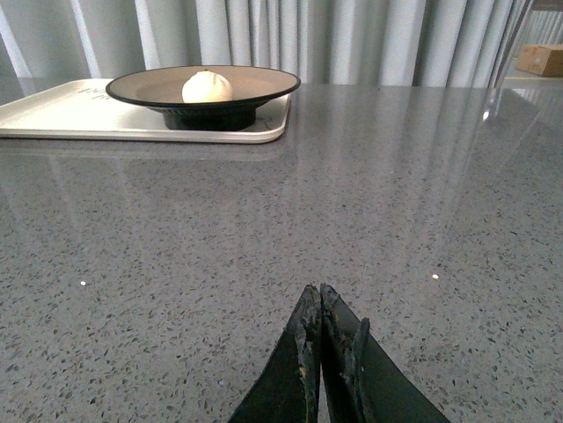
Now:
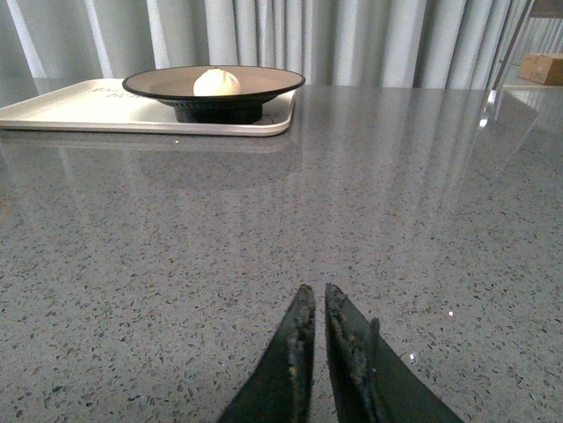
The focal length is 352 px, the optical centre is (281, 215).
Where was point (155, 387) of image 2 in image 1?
out of view
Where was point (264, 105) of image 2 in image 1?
[257, 109]
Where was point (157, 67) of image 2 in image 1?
[147, 66]
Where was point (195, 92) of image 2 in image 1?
[184, 98]
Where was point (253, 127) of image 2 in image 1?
[246, 134]
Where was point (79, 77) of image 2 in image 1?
[66, 76]
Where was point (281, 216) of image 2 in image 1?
[275, 239]
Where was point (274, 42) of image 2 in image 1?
[268, 39]
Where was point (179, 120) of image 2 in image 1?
[167, 126]
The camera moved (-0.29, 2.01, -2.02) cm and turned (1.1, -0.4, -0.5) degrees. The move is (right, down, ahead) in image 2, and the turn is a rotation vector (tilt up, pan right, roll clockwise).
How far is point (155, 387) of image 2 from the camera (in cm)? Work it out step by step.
Match in image 1: out of view, so can't triangulate
Depth by eye ≈ 13.9 cm
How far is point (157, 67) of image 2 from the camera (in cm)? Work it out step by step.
Match in image 1: (147, 66)
Lens distortion: small
Corrected for the turn = (147, 66) rotated by (-1.1, 0.4, 0.5) degrees = (152, 73)
Parallax in y = 73 - 67 = 6 px, too small to triangulate
Depth by eye ≈ 70.3 cm
